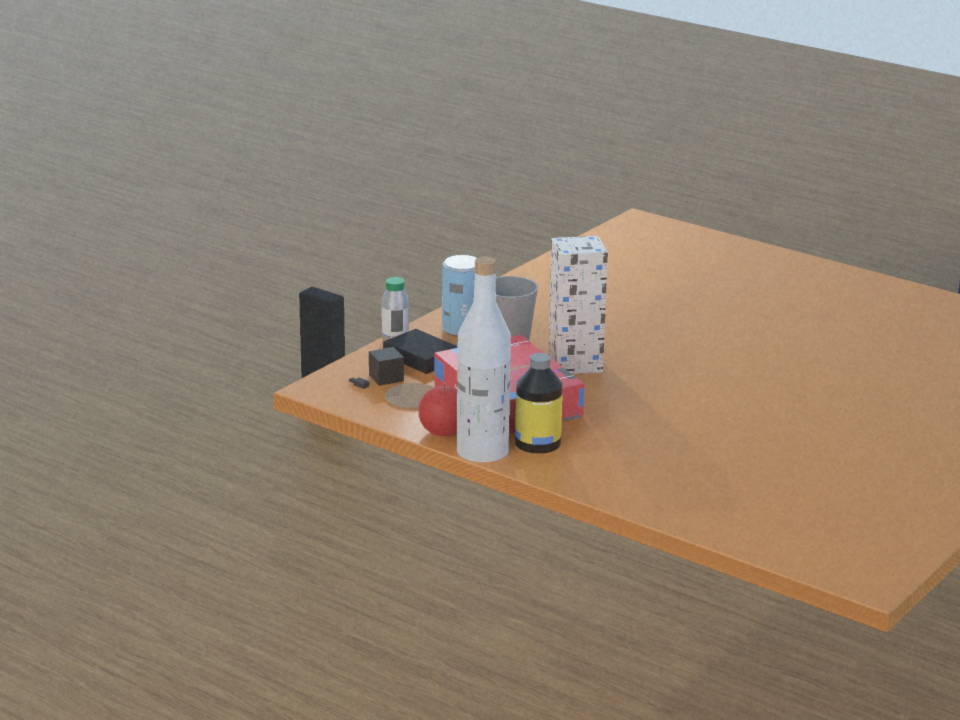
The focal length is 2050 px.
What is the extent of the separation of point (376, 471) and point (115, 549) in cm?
63.7

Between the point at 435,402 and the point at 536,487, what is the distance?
21.3 centimetres

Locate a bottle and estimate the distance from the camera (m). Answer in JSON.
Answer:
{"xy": [538, 407], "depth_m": 2.973}

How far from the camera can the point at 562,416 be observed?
3097 millimetres

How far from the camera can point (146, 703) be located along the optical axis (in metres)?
3.767

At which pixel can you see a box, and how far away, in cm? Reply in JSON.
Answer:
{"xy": [418, 349], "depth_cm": 327.0}

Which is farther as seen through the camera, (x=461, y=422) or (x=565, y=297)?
(x=565, y=297)

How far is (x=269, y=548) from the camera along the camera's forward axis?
4282 millimetres

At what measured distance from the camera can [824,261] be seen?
12.130ft

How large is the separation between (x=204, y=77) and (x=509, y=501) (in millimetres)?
3250

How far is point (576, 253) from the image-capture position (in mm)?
3167

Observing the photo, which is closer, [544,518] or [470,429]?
[470,429]

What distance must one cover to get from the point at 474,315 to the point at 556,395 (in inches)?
7.10

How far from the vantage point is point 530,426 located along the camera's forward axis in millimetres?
2989

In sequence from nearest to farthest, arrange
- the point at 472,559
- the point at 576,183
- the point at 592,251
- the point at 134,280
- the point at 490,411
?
the point at 490,411 → the point at 592,251 → the point at 472,559 → the point at 134,280 → the point at 576,183

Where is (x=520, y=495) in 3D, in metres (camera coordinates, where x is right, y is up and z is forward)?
(0.058, -0.194, 2.937)

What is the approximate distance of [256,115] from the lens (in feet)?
22.582

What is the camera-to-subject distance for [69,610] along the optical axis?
13.299 ft

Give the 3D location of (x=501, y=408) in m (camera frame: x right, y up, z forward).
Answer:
(0.031, -0.070, 2.954)
